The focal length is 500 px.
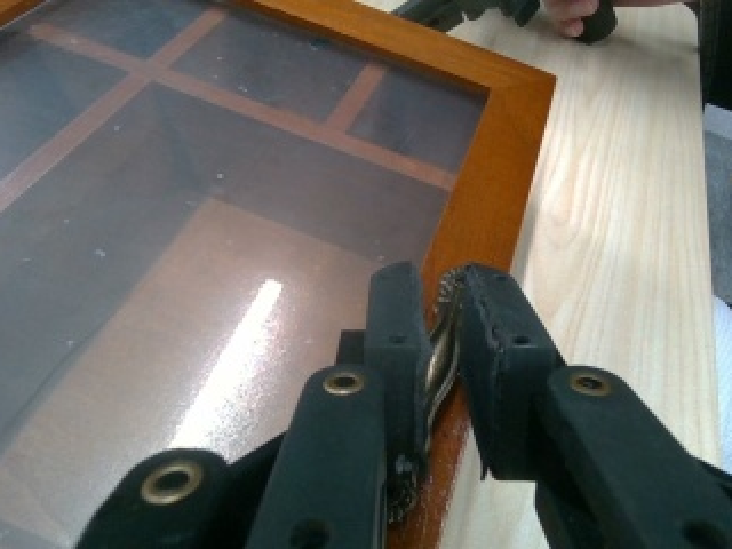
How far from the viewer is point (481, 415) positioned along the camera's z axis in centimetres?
8.3

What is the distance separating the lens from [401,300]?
0.092 metres

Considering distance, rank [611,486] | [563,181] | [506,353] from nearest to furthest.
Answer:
1. [611,486]
2. [506,353]
3. [563,181]

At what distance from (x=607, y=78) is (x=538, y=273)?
0.173m

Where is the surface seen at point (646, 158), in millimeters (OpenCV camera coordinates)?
(156, -64, 267)

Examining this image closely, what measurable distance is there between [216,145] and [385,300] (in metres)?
0.111

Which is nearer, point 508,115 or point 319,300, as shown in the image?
point 319,300

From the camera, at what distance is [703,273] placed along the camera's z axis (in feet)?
0.740

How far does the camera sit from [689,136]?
0.285 m

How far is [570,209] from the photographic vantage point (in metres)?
0.237

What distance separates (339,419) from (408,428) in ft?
0.064

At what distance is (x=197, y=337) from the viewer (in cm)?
12.9

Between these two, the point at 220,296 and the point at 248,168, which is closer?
the point at 220,296

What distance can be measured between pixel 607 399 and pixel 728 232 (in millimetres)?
1608

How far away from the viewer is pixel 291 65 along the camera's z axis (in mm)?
197

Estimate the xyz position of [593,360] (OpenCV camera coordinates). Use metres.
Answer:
(0.090, 0.034, 0.192)

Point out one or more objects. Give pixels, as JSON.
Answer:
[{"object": "glass lid", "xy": [170, 229]}, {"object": "small brass latch", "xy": [438, 344]}]

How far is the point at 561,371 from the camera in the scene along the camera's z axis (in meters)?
0.072
